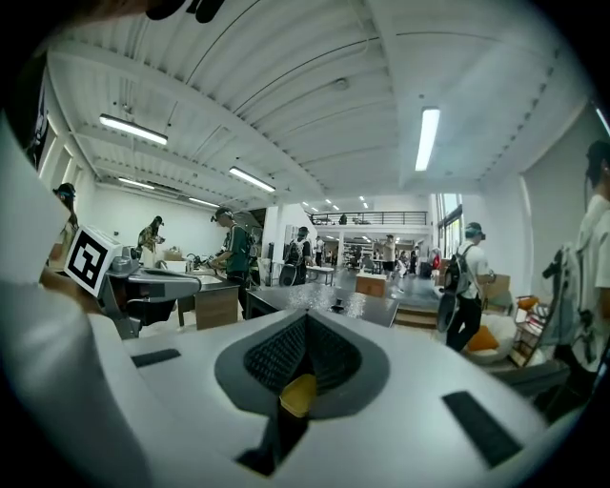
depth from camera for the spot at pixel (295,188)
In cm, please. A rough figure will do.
357 cm
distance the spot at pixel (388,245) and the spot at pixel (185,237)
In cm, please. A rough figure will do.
660 cm
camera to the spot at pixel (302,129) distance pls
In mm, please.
1668 mm
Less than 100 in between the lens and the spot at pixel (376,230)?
Nope
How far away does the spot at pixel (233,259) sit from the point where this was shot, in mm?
1538 mm
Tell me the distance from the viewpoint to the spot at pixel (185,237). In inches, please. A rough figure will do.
161 in
